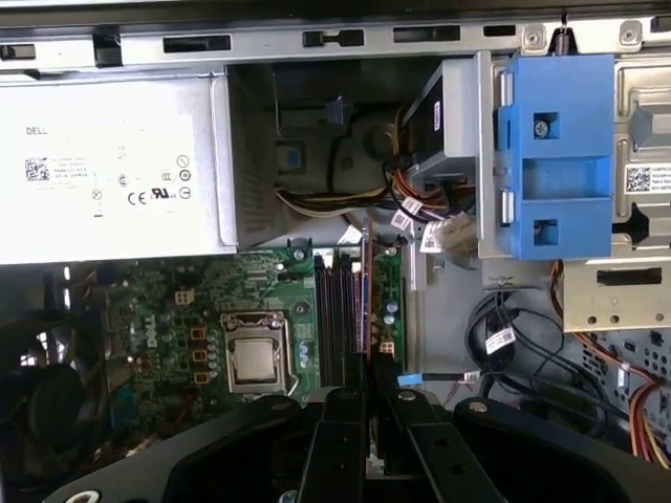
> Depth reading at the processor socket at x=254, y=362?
About 33.0 centimetres
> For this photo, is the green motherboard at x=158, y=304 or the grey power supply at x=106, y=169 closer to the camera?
The grey power supply
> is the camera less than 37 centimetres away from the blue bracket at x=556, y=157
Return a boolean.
True
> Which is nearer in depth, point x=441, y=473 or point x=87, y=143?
Point x=441, y=473
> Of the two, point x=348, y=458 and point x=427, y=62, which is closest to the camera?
Point x=348, y=458
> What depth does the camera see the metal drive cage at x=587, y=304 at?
About 18.2 centimetres
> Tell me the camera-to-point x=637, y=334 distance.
About 27.7 centimetres
